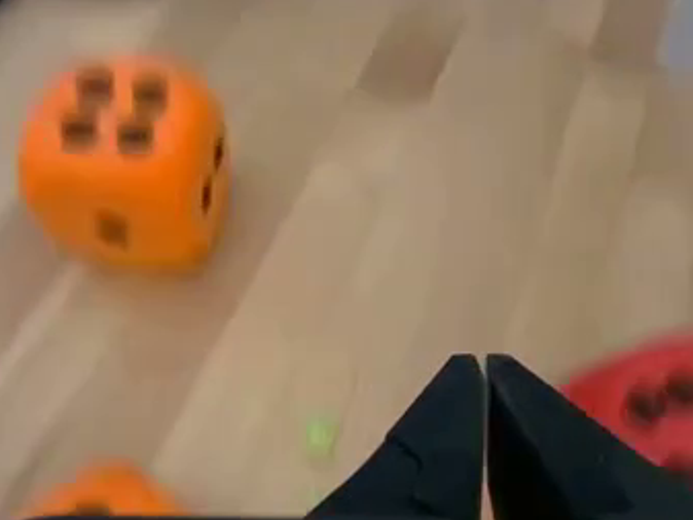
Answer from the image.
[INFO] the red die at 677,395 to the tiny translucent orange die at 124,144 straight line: 11.2 inches
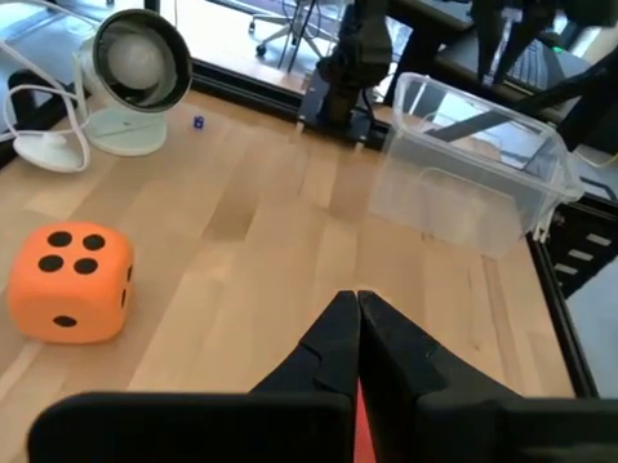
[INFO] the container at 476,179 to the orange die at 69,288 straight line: 18.0 inches
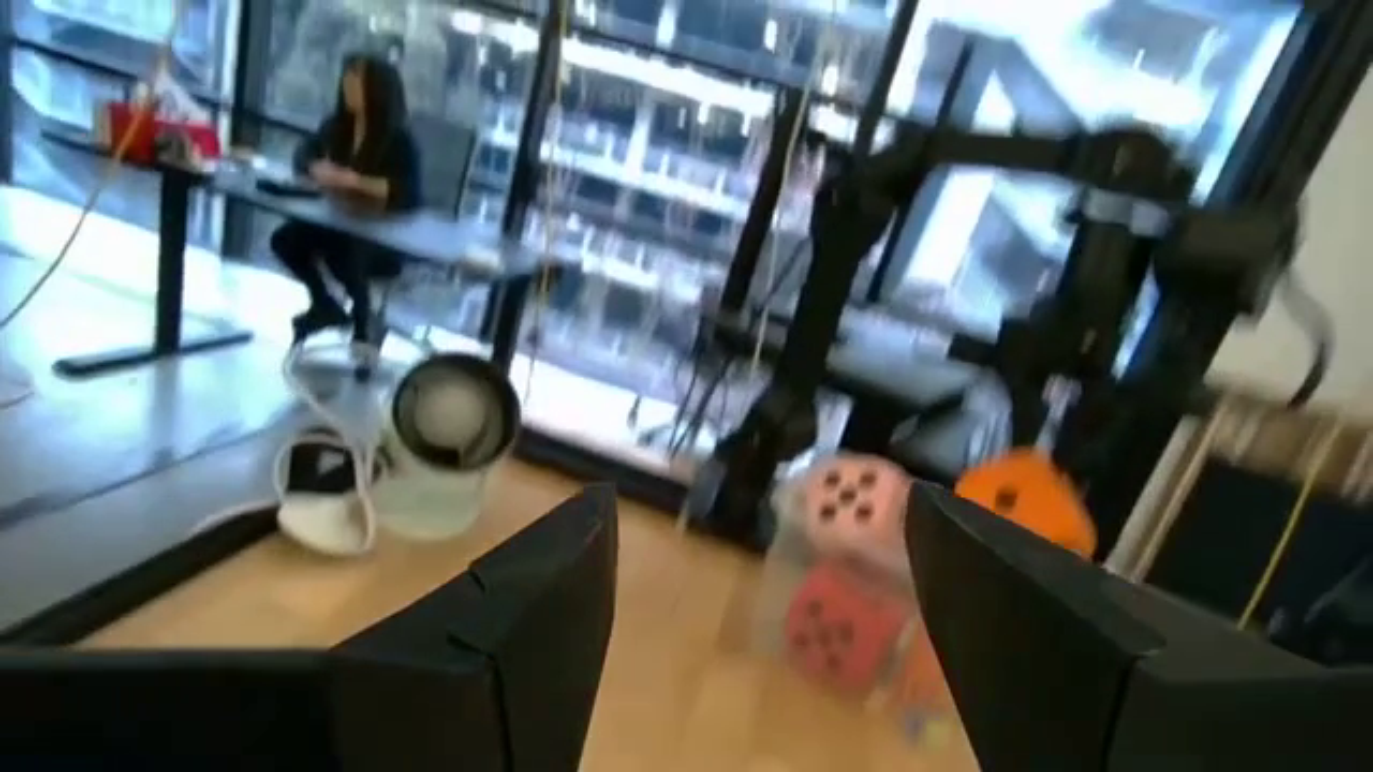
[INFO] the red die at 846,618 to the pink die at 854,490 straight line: 4.4 inches
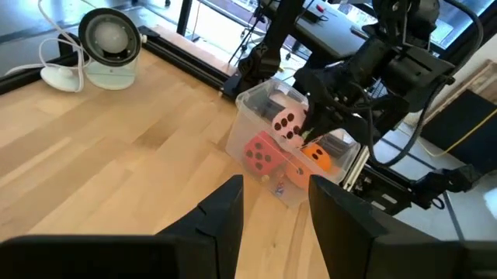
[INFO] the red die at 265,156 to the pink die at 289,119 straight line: 3.7 inches
